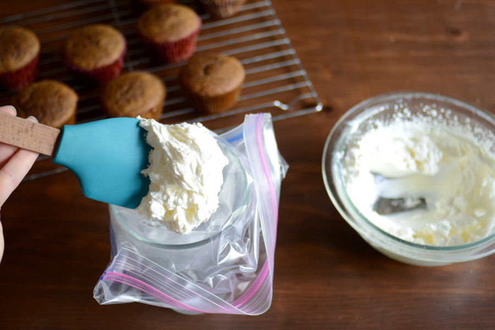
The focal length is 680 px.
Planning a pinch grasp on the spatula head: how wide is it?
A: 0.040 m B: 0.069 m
B
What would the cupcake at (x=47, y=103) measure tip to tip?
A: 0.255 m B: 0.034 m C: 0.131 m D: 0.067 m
D
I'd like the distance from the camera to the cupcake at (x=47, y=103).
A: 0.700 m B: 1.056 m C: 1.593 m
A
